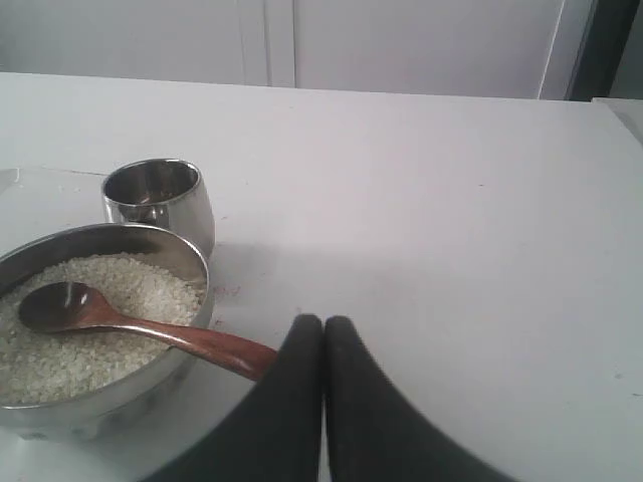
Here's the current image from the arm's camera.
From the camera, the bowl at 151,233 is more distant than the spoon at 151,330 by 8.9 cm.
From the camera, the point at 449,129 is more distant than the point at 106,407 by 39.7 cm.
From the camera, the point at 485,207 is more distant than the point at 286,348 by 38.1 cm.
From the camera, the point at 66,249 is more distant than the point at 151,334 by 9.1 cm.
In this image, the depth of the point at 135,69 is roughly 105.4 cm.
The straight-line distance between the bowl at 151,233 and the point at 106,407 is 12.6 cm.
